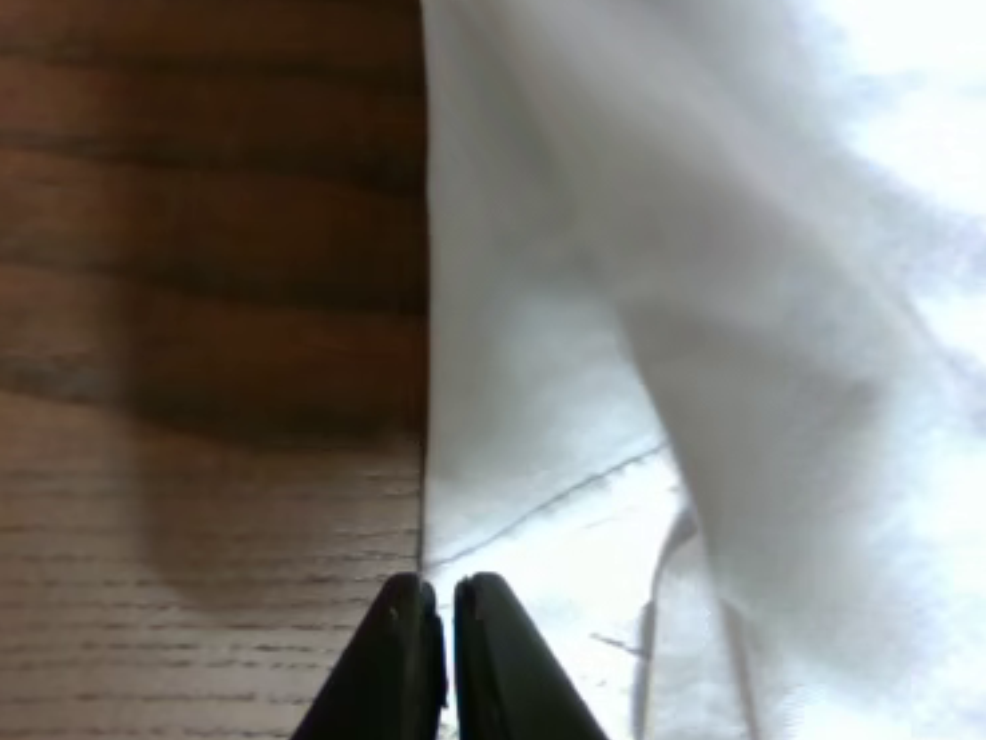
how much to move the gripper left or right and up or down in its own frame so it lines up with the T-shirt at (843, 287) 5.4 centimeters right; 2.4 centimeters up.
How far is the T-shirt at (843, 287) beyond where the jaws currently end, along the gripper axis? 3.5 centimeters.
